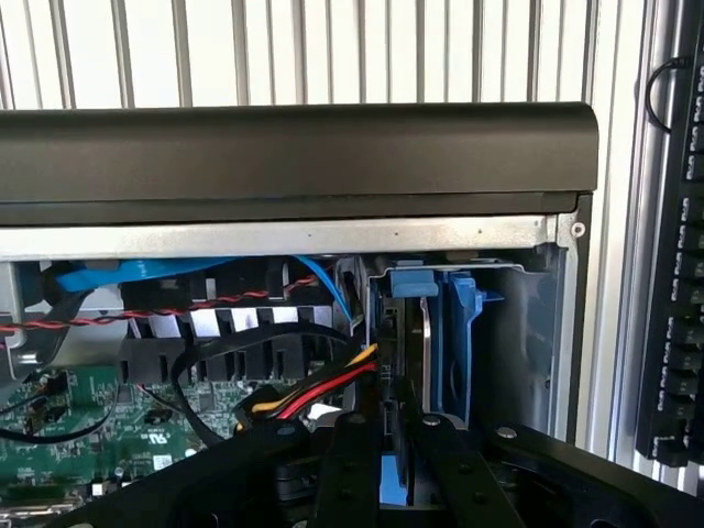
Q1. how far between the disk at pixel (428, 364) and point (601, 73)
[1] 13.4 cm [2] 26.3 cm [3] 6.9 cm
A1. [2] 26.3 cm

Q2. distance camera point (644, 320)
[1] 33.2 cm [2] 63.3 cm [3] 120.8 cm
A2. [1] 33.2 cm

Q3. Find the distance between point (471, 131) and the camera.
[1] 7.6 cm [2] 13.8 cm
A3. [2] 13.8 cm

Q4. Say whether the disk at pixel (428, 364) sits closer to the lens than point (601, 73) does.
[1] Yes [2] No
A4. [1] Yes

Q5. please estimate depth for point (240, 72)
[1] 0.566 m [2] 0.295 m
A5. [2] 0.295 m

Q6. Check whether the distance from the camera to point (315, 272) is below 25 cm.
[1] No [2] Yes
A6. [2] Yes

